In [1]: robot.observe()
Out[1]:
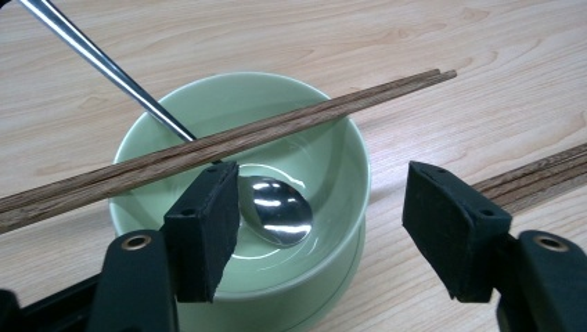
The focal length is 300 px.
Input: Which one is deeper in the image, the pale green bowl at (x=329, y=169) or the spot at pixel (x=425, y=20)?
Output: spot at pixel (x=425, y=20)
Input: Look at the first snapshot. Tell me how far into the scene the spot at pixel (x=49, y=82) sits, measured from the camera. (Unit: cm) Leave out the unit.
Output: 25.3
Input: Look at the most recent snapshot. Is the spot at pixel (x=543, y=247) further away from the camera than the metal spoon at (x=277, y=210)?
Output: no
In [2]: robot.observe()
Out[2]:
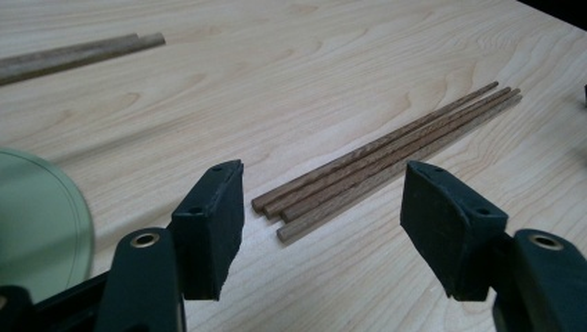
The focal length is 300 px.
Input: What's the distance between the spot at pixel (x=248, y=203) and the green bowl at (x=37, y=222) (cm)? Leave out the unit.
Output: 9.8
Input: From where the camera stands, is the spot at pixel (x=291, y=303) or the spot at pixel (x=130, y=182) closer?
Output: spot at pixel (x=291, y=303)
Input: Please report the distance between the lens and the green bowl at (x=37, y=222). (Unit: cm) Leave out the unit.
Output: 13.9
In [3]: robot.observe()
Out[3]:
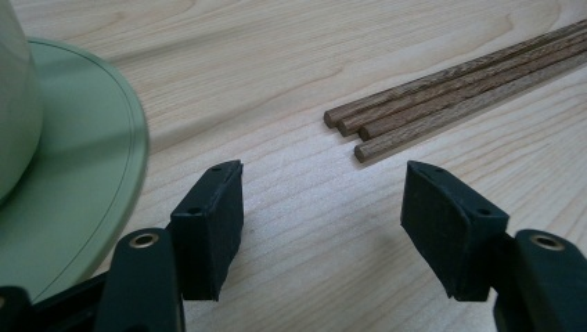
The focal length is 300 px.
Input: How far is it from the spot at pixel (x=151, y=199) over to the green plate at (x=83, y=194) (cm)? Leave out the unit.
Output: 2.3
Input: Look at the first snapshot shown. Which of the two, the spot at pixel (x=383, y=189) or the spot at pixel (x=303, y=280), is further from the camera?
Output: spot at pixel (x=383, y=189)
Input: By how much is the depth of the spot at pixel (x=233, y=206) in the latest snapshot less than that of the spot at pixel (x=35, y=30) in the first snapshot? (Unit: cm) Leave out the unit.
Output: 20.2
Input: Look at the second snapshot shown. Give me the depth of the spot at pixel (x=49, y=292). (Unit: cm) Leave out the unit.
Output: 12.1
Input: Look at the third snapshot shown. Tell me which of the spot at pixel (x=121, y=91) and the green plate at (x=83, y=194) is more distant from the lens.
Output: spot at pixel (x=121, y=91)
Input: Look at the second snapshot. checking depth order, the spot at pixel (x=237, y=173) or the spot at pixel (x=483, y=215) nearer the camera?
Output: spot at pixel (x=483, y=215)
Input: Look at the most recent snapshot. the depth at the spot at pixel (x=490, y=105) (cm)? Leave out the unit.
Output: 15.1
